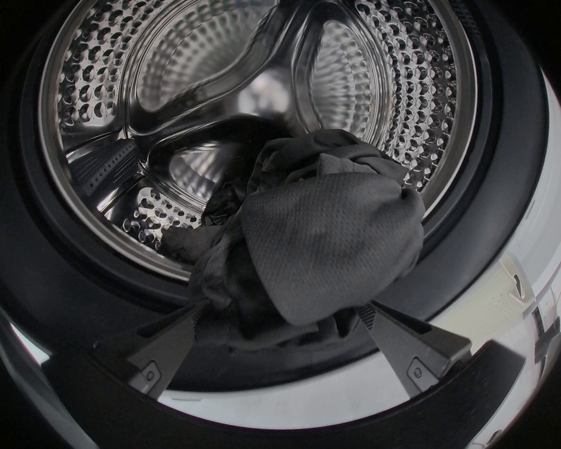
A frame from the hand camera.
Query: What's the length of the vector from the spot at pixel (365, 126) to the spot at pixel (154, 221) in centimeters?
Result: about 44.6 centimetres
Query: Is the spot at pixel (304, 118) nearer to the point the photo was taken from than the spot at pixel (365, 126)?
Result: yes
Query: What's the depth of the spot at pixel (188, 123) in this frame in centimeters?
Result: about 18.9 centimetres
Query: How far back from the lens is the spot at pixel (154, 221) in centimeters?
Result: about 20.6 centimetres
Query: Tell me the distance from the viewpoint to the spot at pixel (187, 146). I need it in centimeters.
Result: about 22.0 centimetres
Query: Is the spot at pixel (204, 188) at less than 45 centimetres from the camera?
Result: yes
